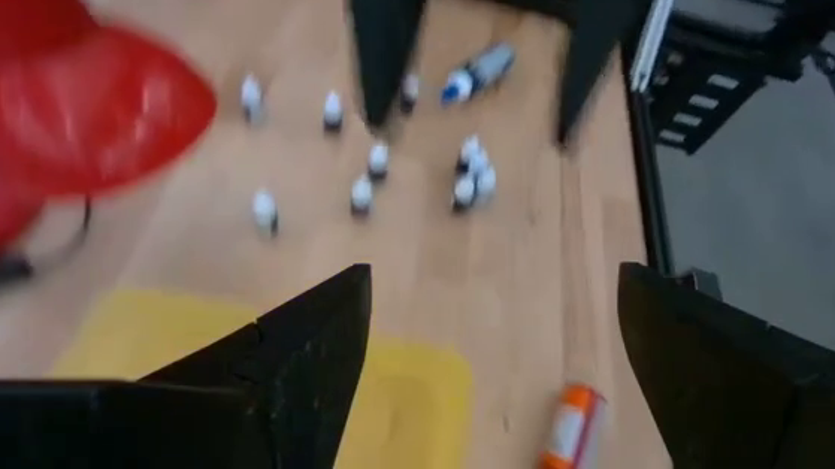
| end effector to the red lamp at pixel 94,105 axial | 0.149 m |
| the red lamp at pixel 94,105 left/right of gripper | left |
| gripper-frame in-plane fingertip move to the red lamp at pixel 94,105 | left 0.193 m, up 0.020 m |
